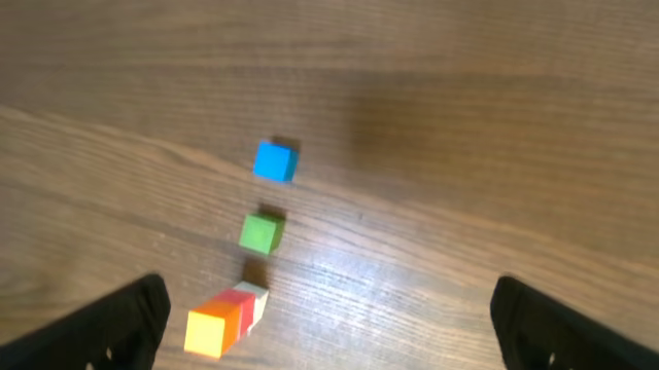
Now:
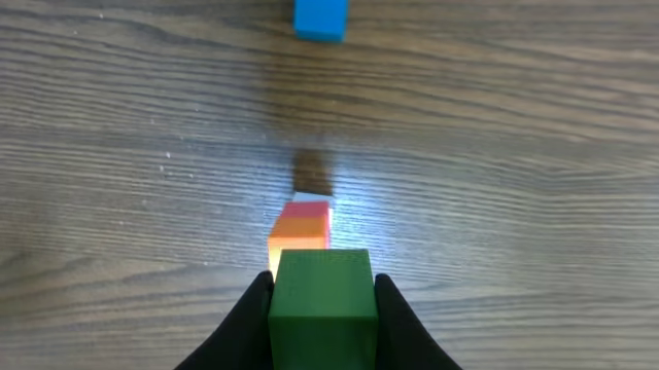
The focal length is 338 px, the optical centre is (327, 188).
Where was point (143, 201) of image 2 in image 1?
[136, 266]
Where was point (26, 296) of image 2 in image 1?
[36, 320]
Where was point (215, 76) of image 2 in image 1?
[205, 189]
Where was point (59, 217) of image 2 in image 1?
[79, 265]
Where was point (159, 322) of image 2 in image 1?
hidden
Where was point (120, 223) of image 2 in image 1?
[117, 278]
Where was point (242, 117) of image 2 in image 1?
[216, 220]
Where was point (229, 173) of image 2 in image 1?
[199, 257]
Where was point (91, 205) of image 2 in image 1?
[102, 260]
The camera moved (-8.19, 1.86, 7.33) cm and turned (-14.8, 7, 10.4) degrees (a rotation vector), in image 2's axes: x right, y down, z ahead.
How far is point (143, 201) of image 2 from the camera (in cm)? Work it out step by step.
Same point in image 1: (136, 266)
Lens distortion: small
With the camera's turn undone = (136, 266) rotated by (14.8, -7, -10.4) degrees = (97, 218)
Shift in x = 97 − 143 = -46 px
Pixels from centre = 97 − 327 = -230 px
Depth = (focal length × move right − pixels from centre × move ahead) / shift = (338 × (-8.19) − (-230) × 7.33) / (-46) = (-2768.22 − (-1685.9)) / (-46) = -1082.32 / (-46) = 23.5 cm
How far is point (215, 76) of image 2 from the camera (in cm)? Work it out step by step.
Same point in image 1: (205, 189)
Lens distortion: small
With the camera's turn undone = (205, 189) rotated by (14.8, -7, -10.4) degrees = (146, 126)
Shift in x = 146 − 215 = -69 px
Pixels from centre = 146 − 327 = -181 px
Depth = (focal length × move right − pixels from centre × move ahead) / shift = (338 × (-8.19) − (-181) × 7.33) / (-69) = (-2768.22 − (-1326.73)) / (-69) = -1441.49 / (-69) = 20.9 cm
